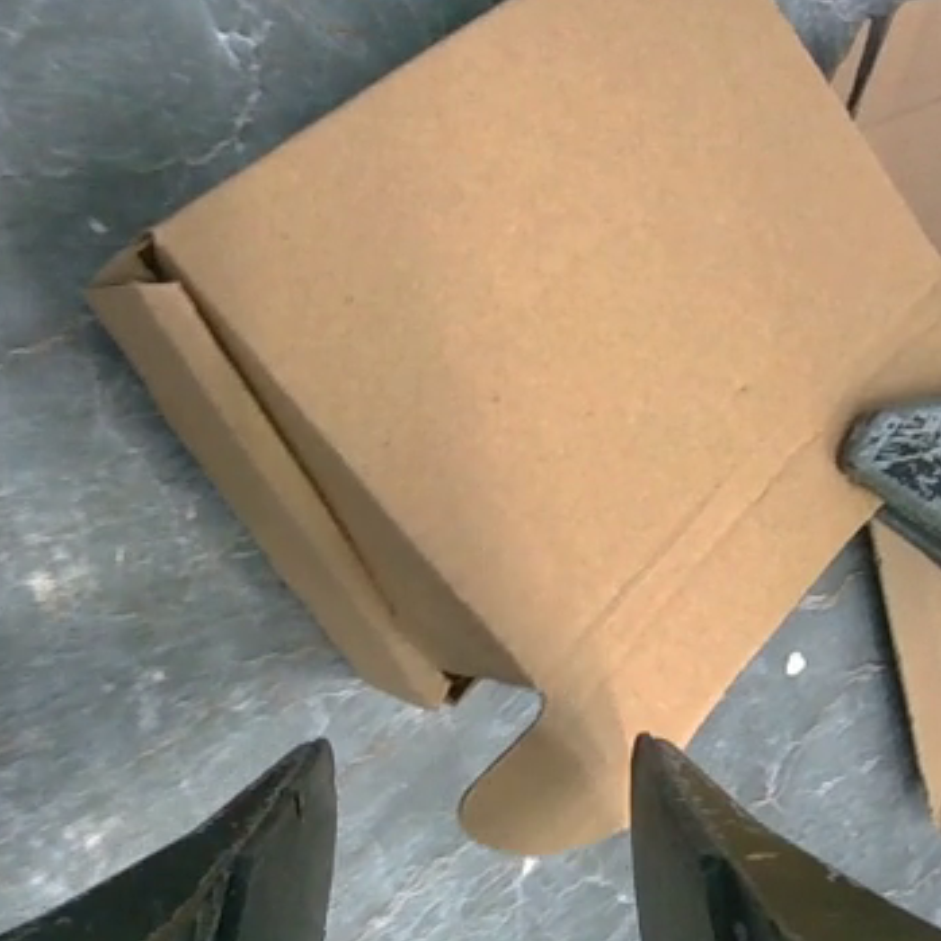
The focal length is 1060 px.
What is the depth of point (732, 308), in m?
0.18
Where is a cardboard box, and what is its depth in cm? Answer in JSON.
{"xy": [521, 351], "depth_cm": 15.9}
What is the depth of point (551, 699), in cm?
15.5
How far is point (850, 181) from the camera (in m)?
0.19
